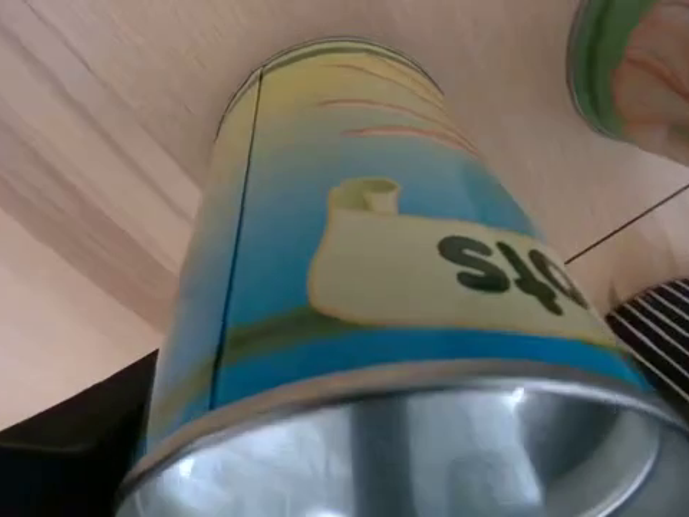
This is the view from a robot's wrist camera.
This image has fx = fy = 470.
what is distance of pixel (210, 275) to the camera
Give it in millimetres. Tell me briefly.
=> Measured from the camera, pixel (210, 275) is 71 millimetres away.
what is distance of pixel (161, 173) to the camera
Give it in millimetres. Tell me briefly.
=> Measured from the camera, pixel (161, 173) is 176 millimetres away.
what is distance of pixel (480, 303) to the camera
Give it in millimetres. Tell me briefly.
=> Measured from the camera, pixel (480, 303) is 58 millimetres away.
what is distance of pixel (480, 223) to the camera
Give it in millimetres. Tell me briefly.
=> Measured from the camera, pixel (480, 223) is 74 millimetres away.
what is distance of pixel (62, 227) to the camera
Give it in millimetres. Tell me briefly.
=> Measured from the camera, pixel (62, 227) is 177 millimetres away.
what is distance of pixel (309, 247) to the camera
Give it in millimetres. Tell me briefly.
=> Measured from the camera, pixel (309, 247) is 66 millimetres away.
